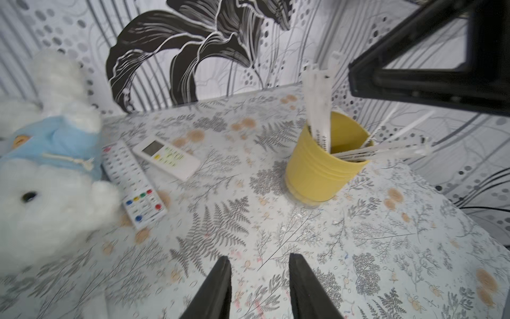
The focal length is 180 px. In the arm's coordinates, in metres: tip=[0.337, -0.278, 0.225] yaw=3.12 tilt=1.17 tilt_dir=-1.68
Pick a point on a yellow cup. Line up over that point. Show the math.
Yellow cup: pixel (317, 174)
Where the gripper would land: (227, 299)
Error right in the picture ≈ 0.121 m
Error up in the picture ≈ 0.146 m
Picture right, in the arm's axes = (cos(yaw), sin(yaw)) = (cos(3.12), sin(3.12)) = (-1.000, 0.022)
Picture up, in the arm's axes = (-sin(yaw), cos(yaw)) = (-0.022, -1.000)
Move = error right · picture right + error up · picture up = 0.121 · (-1.000, 0.022) + 0.146 · (-0.022, -1.000) = (-0.124, -0.143) m
Target = tip + move = (0.337, -0.278) + (-0.124, -0.143) = (0.213, -0.421) m
Length of the move = √((-0.124)² + (-0.143)²) = 0.189 m
Already lined up (within 0.02 m)? 0.189 ≥ 0.02, so no
